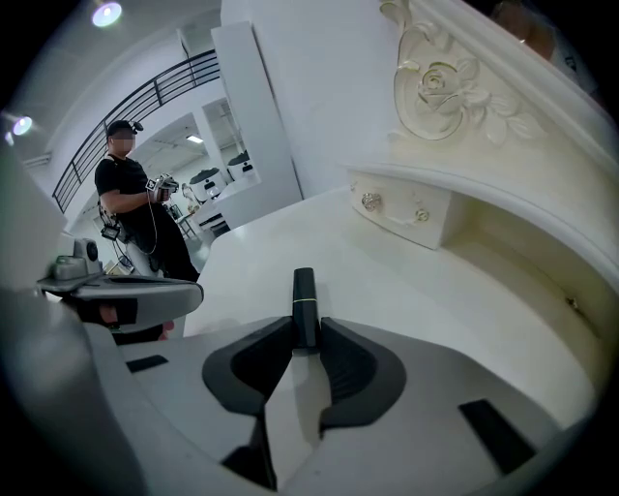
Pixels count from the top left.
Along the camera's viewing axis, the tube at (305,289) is 122 millimeters out.
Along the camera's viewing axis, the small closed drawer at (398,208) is 150 millimeters out.
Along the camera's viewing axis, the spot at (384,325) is 98 millimeters out.
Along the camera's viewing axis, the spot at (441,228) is 116 millimeters out.
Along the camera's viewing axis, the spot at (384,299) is 114 millimeters out.
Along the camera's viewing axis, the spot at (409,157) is 190 millimeters out.
